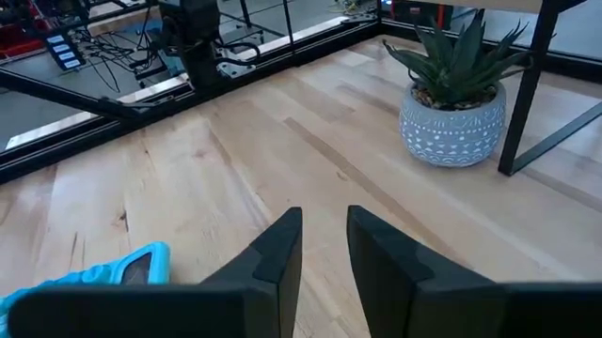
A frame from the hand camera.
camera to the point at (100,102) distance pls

about 44.9cm

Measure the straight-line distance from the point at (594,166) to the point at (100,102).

about 59.4cm

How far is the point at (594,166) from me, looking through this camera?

about 26.6cm

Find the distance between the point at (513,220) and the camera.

about 24.1cm

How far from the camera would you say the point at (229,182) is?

about 34.4cm

